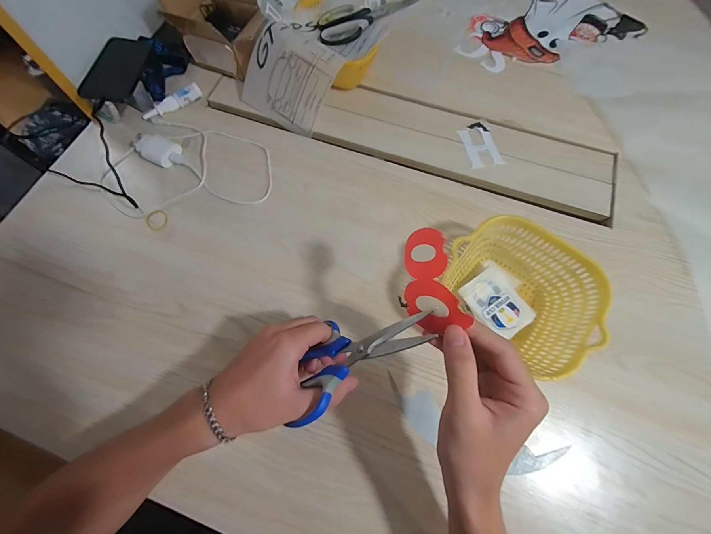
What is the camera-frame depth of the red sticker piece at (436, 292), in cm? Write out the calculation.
Edges: (409, 236), (444, 332)
True size across the line of sight ≈ 9.0 cm
Apparent size = sqrt((444 - 409)^2 + (332 - 236)^2) = 102 px
Focal length ≈ 310 px
Depth = focal length * true size / apparent size = 310 * 9.0 / 102 = 27.4 cm
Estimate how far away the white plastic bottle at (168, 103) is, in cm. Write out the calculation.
Edges: (142, 118), (199, 88)
True size across the line of sight ≈ 10.7 cm
Apparent size = sqrt((199 - 142)^2 + (118 - 88)^2) = 64 px
Depth = focal length * true size / apparent size = 310 * 10.7 / 64 = 51.8 cm
